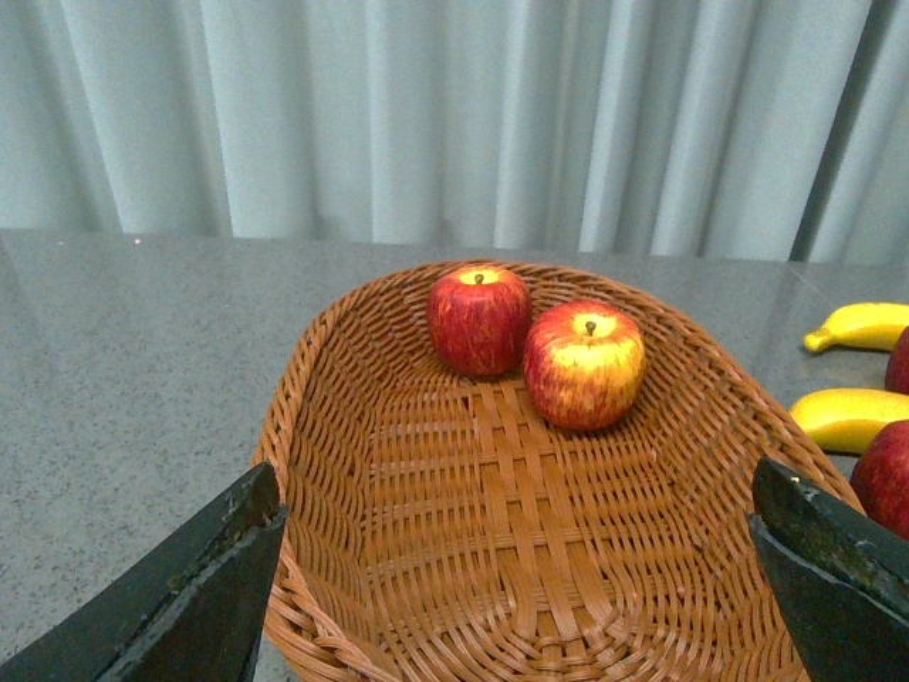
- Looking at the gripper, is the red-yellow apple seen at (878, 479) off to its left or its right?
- The answer is right.
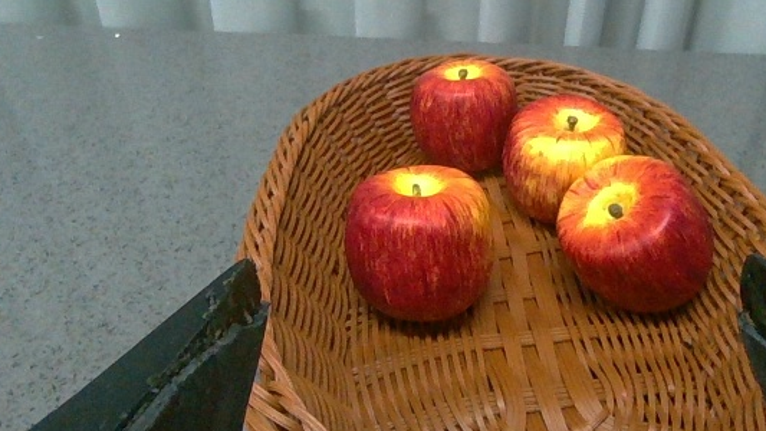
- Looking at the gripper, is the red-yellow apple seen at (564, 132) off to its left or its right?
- The answer is right.
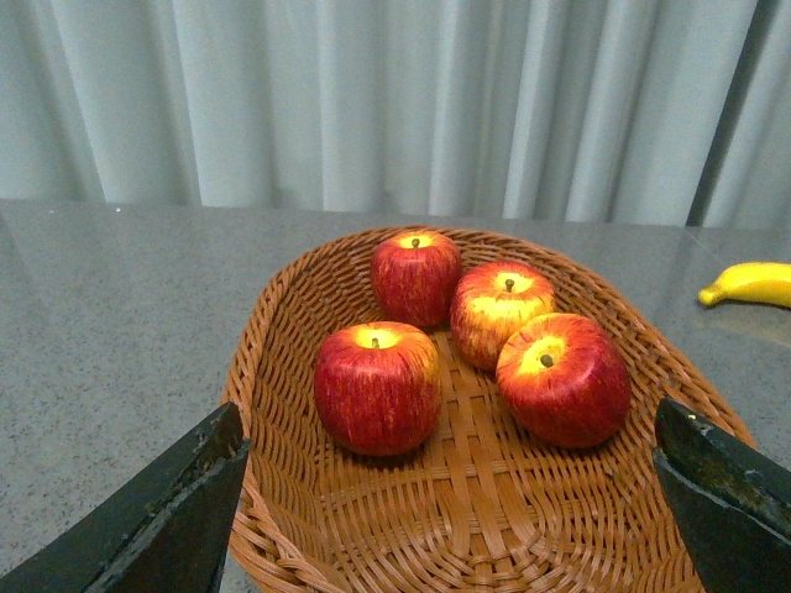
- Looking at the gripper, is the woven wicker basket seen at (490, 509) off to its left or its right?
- The answer is right.
